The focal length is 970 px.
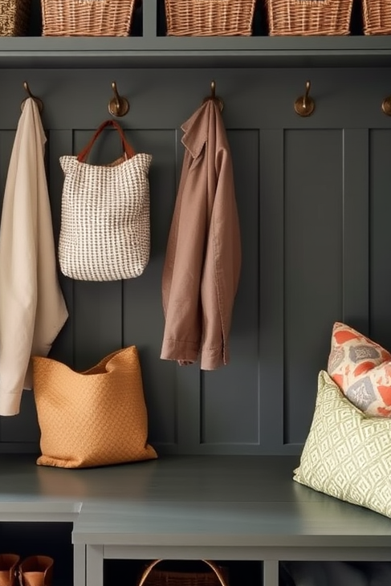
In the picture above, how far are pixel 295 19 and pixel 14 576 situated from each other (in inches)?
66.7

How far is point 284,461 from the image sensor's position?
2.88 m

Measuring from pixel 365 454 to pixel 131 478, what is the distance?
677mm

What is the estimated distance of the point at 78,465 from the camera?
2.77 meters

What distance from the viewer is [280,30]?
8.56ft

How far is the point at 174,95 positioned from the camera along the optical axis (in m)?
2.87

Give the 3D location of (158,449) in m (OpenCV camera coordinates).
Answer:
(-0.11, 0.47, 2.95)

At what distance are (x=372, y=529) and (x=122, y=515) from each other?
0.62 meters

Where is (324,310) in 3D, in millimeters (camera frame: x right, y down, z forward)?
(385, 51, 2900)

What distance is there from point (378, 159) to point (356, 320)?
0.48 meters

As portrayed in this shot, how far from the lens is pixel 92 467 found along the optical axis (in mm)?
2793

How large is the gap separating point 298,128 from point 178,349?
2.46 feet

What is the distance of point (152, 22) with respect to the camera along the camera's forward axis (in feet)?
8.52

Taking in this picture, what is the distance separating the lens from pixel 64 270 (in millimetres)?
2759

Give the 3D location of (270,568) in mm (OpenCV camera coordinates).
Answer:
(186, 681, 2400)

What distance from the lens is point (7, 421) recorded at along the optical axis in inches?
116

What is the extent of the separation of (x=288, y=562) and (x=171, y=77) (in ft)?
4.67

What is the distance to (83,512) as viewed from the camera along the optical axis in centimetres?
245
